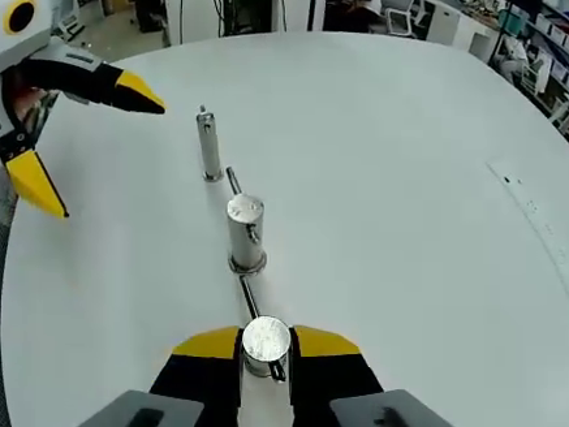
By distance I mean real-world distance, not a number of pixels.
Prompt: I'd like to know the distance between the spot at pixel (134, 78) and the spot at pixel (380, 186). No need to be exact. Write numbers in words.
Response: Twenty-three centimetres

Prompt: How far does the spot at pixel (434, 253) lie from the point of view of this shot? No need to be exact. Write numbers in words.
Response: Twenty-one centimetres

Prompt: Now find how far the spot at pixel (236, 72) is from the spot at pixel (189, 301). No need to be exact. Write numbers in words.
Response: Thirty-three centimetres

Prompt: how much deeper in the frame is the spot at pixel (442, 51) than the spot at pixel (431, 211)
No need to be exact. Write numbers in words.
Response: Thirty-seven centimetres

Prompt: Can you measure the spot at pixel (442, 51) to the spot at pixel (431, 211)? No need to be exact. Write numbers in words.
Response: Sixty-eight centimetres

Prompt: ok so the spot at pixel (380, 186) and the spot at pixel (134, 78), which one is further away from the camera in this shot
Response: The spot at pixel (380, 186)

